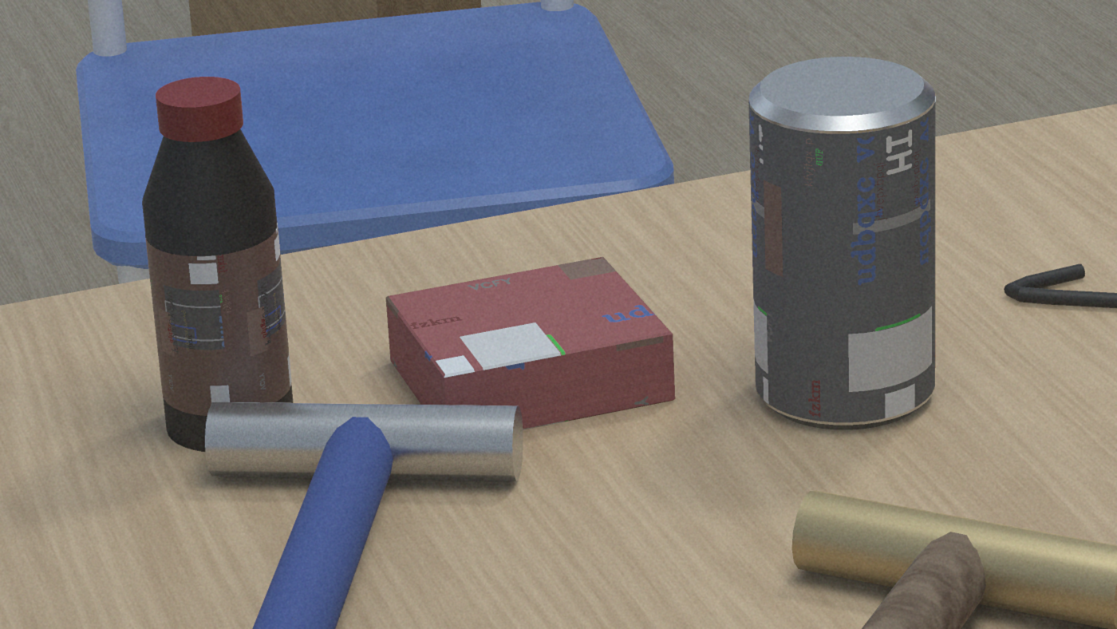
depth of the bottle at column 212, row 260
In m, please. Round it. -> The camera is separated from the bottle at column 212, row 260 by 1.18 m.
Distance of point column 148, row 126 from the lens in m? Round it. -> Along the camera's viewing axis, point column 148, row 126 is 2.64 m out.
Quick check: how far is the hammer at column 349, row 479 from the can at column 843, row 241 in m? Round it. -> The vector from the hammer at column 349, row 479 to the can at column 843, row 241 has a length of 0.19 m.
Please give distance of the box at column 534, row 343 from the bottle at column 212, row 260. In m, please. Round it. -> The vector from the box at column 534, row 343 to the bottle at column 212, row 260 has a length of 0.12 m.
What's the length of the vector from point column 1097, row 575 to point column 799, row 253 in m? Round it. -> From point column 1097, row 575 to point column 799, row 253 it is 0.18 m.
The hammer at column 349, row 479 is how far from the camera in m? Round it. -> The z-distance from the camera to the hammer at column 349, row 479 is 1.14 m.
Checking: how far is the can at column 843, row 241 from my camera right now in m? Round it. -> From the viewpoint of this photo, the can at column 843, row 241 is 1.17 m away.
depth from camera for the box at column 534, row 343
In m, please. Round it. -> The box at column 534, row 343 has a depth from the camera of 1.22 m.
